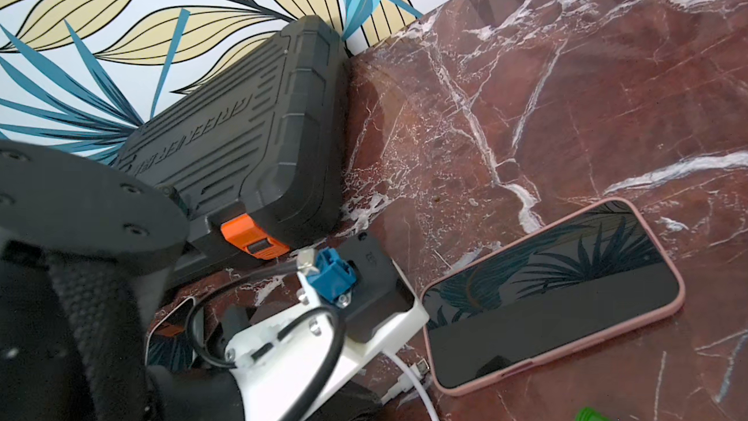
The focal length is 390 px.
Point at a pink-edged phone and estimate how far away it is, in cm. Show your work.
Pixel: (584, 282)
Endpoints: (425, 338), (661, 248)
Size in the image = sqrt((661 - 425)^2 + (338 - 248)^2) = 253 px
True size: about 15.0 cm
Distance = focal length * true size / size in the image = 390 * 15.0 / 253 = 23.1 cm
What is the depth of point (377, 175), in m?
0.38
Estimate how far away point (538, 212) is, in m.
0.28
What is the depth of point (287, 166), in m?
0.33
